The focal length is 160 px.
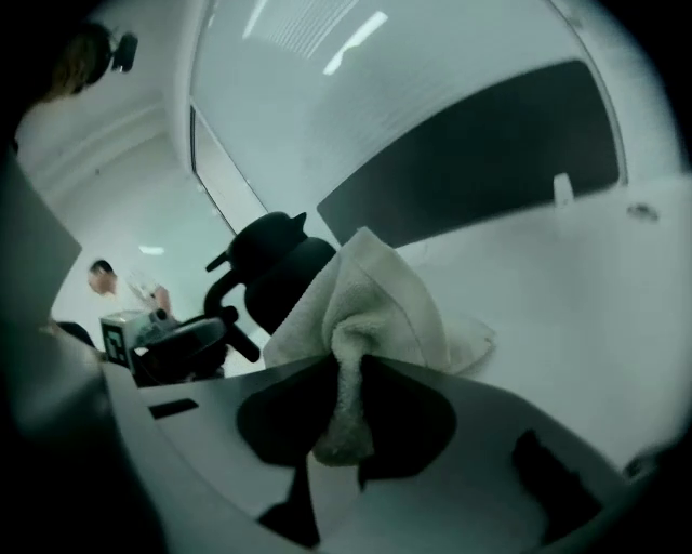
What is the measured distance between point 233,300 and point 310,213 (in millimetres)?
1542

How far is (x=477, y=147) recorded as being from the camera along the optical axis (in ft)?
0.704

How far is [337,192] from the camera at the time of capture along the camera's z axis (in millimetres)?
472

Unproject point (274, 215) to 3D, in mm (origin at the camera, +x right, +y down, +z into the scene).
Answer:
(-82, -68, 167)

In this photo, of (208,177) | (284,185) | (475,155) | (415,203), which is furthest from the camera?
(208,177)

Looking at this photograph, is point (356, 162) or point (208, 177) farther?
point (208, 177)

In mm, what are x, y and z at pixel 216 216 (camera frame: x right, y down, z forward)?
(-1527, -695, 1543)

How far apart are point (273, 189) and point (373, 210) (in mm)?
576

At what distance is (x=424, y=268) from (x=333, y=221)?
36.5 centimetres

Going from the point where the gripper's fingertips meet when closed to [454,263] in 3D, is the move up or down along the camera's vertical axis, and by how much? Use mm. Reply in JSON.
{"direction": "up", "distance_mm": 77}

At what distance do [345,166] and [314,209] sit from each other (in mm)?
250

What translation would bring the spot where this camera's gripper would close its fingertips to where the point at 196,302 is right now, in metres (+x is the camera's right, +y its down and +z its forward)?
(-1.594, 0.224, 1.241)

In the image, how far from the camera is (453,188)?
0.972 ft

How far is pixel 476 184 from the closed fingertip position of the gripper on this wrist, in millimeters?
402

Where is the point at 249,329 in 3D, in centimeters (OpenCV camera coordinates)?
(-112.1, 60.9, 165.0)

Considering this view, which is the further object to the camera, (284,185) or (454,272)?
(284,185)

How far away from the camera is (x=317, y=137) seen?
0.433 m

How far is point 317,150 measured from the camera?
466mm

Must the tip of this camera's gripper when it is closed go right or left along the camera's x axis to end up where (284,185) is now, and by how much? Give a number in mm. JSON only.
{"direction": "left", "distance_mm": 276}

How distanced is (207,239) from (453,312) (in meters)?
2.196

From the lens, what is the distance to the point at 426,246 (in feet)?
1.273

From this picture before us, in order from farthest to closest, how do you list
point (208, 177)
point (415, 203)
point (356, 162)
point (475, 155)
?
point (208, 177) > point (356, 162) > point (415, 203) > point (475, 155)

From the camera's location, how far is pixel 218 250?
1.546m

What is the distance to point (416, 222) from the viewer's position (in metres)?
0.401

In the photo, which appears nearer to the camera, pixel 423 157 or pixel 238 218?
pixel 423 157

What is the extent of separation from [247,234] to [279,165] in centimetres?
64.8

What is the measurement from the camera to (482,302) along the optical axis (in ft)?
0.598
